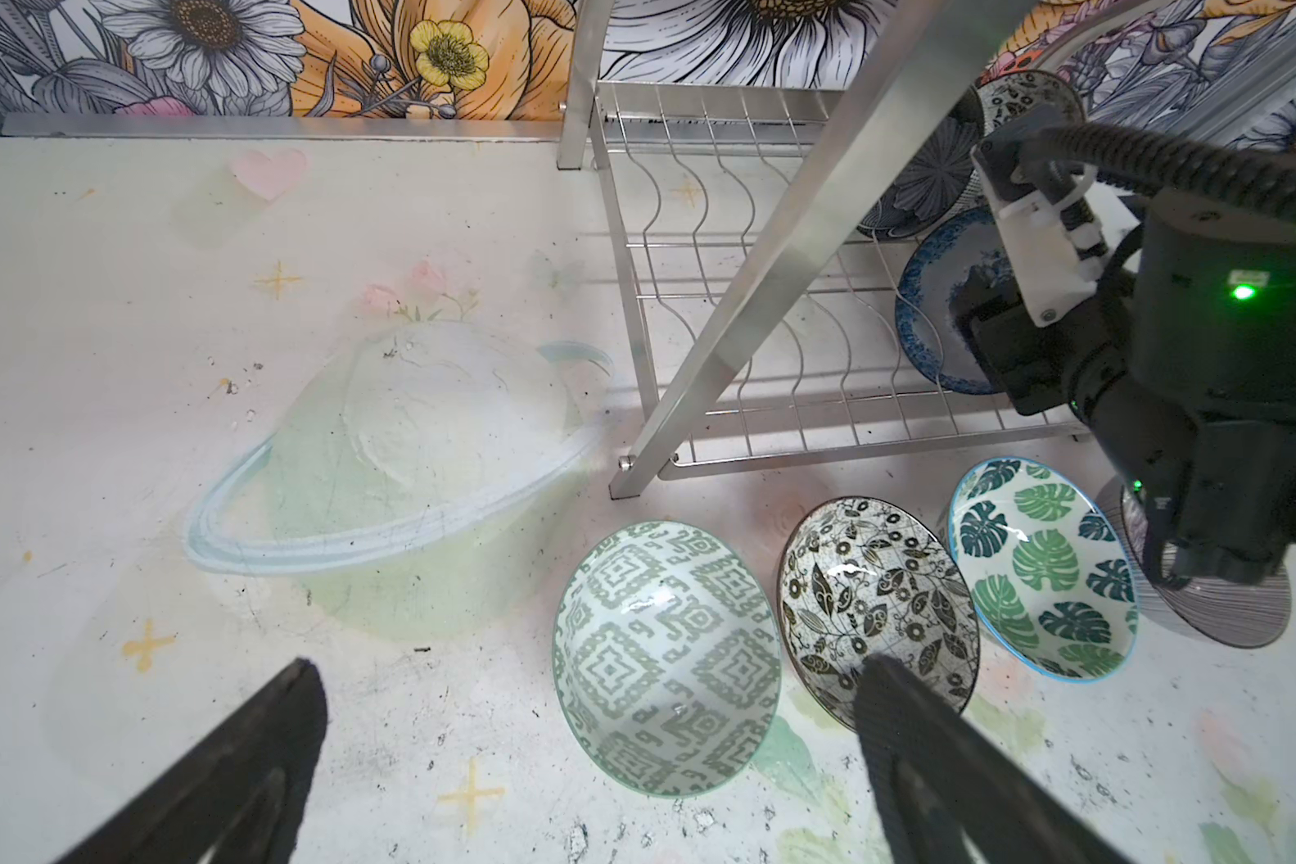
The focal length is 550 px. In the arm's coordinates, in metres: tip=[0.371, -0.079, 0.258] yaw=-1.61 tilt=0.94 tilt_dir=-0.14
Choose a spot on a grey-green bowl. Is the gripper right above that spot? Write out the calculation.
Grey-green bowl: pixel (668, 655)
Spot straight below the gripper: (528, 688)
Error right in the image ~ 0.080 m
Error up in the image ~ 0.015 m
Image right, in the arm's axes = (cos(yaw), sin(yaw)) = (cos(-1.61), sin(-1.61)) = (-0.039, -0.999)
Image up, in the arm's axes = (-sin(yaw), cos(yaw)) = (0.999, -0.039)
Move = error right * image right + error up * image up = 0.080 * (-0.039, -0.999) + 0.015 * (0.999, -0.039) = (0.012, -0.081) m
Target = tip + move = (0.371, -0.079) + (0.012, -0.081) = (0.383, -0.160) m
Length of the move = sqrt(0.012**2 + (-0.081)**2) = 0.082 m
Lined up (within 0.02 m)? 0.082 >= 0.02, so no
